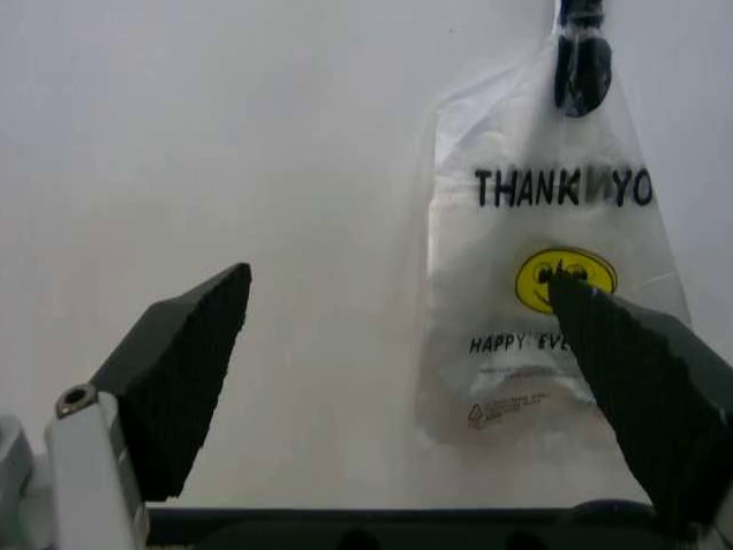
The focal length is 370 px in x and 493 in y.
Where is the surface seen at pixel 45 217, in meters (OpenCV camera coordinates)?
(-0.361, -0.049, 0.414)

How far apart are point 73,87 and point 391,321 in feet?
1.30

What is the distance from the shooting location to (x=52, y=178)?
403mm

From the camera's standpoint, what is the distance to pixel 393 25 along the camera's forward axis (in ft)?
1.27

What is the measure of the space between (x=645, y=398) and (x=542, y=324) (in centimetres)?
38.9

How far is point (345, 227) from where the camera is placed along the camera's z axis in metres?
0.44

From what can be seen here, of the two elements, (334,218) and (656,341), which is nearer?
(656,341)

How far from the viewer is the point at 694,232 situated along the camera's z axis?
1.571 ft

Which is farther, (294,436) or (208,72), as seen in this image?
(294,436)

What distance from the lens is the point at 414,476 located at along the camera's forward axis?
541 mm

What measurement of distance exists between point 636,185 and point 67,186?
2.046 ft

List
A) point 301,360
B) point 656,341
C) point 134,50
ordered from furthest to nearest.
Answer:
1. point 301,360
2. point 134,50
3. point 656,341

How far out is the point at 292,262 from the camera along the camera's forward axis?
0.45 metres

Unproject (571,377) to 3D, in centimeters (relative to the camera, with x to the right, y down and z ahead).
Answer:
(24.6, 9.3, 44.8)

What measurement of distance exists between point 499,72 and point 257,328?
36.0cm

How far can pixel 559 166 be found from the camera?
41.6 centimetres

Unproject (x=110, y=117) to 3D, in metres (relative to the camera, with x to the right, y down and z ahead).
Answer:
(-0.272, -0.125, 0.391)

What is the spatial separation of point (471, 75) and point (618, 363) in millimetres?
364

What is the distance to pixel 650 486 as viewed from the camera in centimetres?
8.6

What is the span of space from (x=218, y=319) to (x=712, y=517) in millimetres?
121

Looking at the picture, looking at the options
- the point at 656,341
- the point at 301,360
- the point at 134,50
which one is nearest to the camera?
the point at 656,341

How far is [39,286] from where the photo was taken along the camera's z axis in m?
0.43

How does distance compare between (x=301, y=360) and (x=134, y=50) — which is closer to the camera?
(x=134, y=50)
